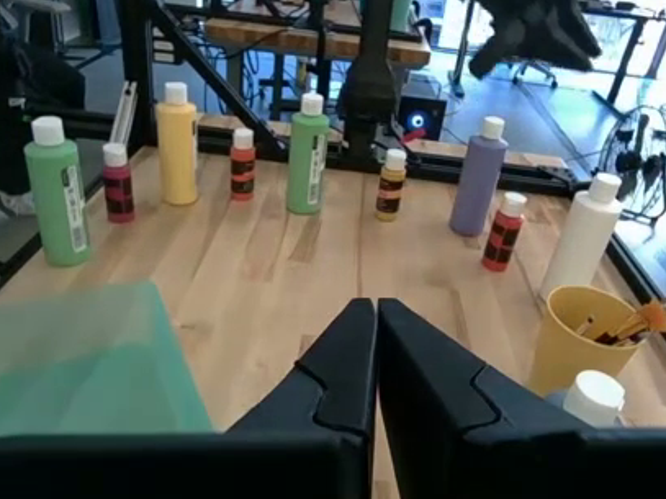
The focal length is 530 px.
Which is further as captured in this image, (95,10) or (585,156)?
(95,10)

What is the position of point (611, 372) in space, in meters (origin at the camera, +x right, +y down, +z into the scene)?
(0.229, 0.101, 0.438)

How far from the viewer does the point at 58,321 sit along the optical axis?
1.542 feet

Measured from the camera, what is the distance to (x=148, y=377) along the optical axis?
473 mm

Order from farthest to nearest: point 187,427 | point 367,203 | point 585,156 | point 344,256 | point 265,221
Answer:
1. point 585,156
2. point 367,203
3. point 265,221
4. point 344,256
5. point 187,427

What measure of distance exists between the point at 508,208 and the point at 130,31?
0.596m

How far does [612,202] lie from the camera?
21.93 inches

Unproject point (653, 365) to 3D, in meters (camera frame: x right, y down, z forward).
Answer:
(0.338, 0.122, 0.558)

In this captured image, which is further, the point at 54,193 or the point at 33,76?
the point at 33,76

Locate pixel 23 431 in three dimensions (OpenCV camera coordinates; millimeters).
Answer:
(-241, 142, 415)

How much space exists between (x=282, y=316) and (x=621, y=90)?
4834 mm

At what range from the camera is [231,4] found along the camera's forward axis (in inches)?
82.12

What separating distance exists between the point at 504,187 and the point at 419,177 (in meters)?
0.142

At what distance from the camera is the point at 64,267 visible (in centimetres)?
59.3

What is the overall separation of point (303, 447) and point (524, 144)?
11.385 ft

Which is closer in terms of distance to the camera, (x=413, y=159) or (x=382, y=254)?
(x=382, y=254)

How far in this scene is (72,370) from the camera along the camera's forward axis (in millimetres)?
472

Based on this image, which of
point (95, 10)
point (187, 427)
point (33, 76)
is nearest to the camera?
point (187, 427)

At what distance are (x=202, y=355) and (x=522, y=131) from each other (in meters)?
3.350

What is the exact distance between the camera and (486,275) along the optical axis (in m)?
0.668

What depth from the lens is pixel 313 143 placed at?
2.273 feet

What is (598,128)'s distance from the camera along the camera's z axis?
12.045ft

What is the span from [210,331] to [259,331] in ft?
0.159
